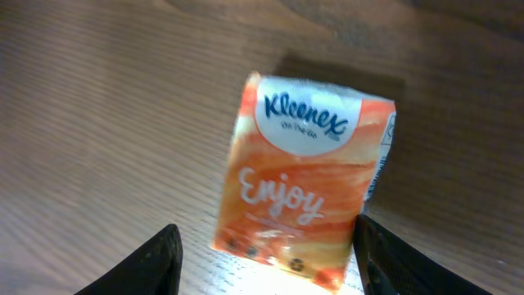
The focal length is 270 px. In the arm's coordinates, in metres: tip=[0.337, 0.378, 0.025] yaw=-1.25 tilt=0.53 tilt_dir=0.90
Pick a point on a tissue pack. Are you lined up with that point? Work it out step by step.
Tissue pack: at (307, 188)
Where the gripper would land: (259, 243)
Offset right in the picture ≈ 0.016 m
Offset up in the picture ≈ 0.021 m
Picture right, in the arm's axes = (cos(yaw), sin(yaw)) = (cos(-1.25), sin(-1.25)) = (0.315, -0.949)
Picture up, in the arm's axes = (-sin(yaw), cos(yaw)) = (0.949, 0.315)
Move = offset right × picture right + offset up × picture up = 0.016 × (0.315, -0.949) + 0.021 × (0.949, 0.315) = (0.025, -0.009) m
Target = tip + move = (0.337, 0.378) + (0.025, -0.009) = (0.362, 0.369) m
Distance to move = √(0.025² + (-0.009)²) = 0.027 m
Lined up (within 0.02 m)? 0.027 ≥ 0.02, so no
